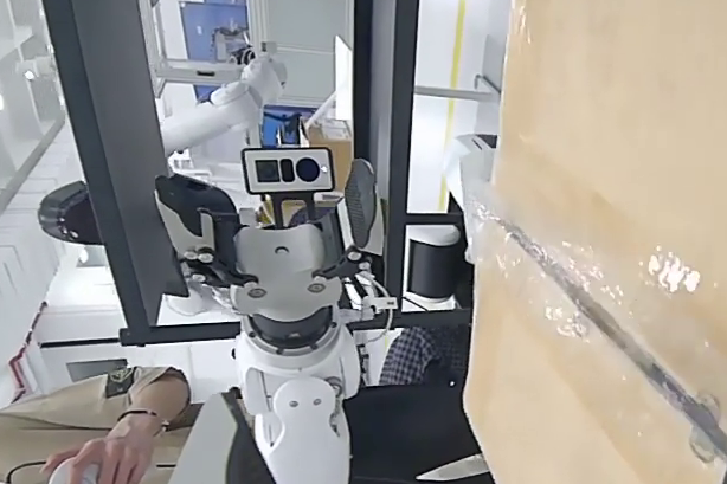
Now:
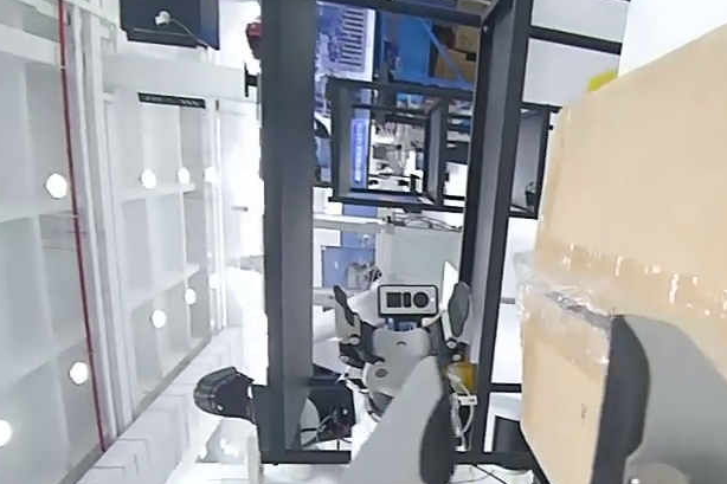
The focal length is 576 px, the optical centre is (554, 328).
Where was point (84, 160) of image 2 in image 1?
out of view
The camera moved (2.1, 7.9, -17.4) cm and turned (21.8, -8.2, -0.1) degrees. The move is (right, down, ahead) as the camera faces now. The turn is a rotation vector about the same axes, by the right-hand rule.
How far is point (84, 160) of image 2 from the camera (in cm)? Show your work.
In image 1: out of view, so can't triangulate
Depth ~ 456.5 cm
